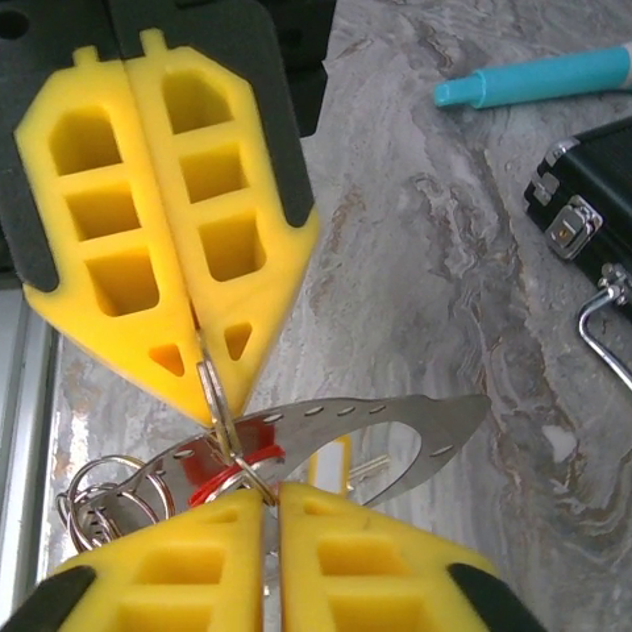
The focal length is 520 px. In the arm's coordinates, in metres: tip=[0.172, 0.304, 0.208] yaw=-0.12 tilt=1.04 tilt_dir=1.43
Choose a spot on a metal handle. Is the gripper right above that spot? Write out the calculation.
Metal handle: pixel (611, 295)
Where the gripper would land: (260, 608)
Gap right in the image ≈ 0.220 m
Gap up in the image ≈ 0.165 m
Image right, in the arm's axes = (cos(yaw), sin(yaw)) = (cos(-0.12), sin(-0.12)) = (0.993, -0.120)
Image up, in the arm's axes = (-sin(yaw), cos(yaw)) = (0.120, 0.993)
Move = gap right · image right + gap up · image up = 0.220 · (0.993, -0.120) + 0.165 · (0.120, 0.993) = (0.238, 0.137) m
Goal = tip + move = (0.172, 0.304) + (0.238, 0.137) = (0.410, 0.441) m
Distance to move = √(0.238² + 0.137²) = 0.275 m
Lined up (within 0.02 m)? 0.275 ≥ 0.02, so no
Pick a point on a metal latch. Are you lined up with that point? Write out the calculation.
Metal latch: pixel (578, 220)
Where the gripper would land: (260, 608)
Gap right in the image ≈ 0.206 m
Gap up in the image ≈ 0.211 m
Image right, in the arm's axes = (cos(yaw), sin(yaw)) = (cos(-0.12), sin(-0.12)) = (0.993, -0.120)
Image up, in the arm's axes = (-sin(yaw), cos(yaw)) = (0.120, 0.993)
Move = gap right · image right + gap up · image up = 0.206 · (0.993, -0.120) + 0.211 · (0.120, 0.993) = (0.230, 0.185) m
Goal = tip + move = (0.172, 0.304) + (0.230, 0.185) = (0.402, 0.489) m
Distance to move = √(0.230² + 0.185²) = 0.295 m
Lined up (within 0.02 m)? 0.295 ≥ 0.02, so no
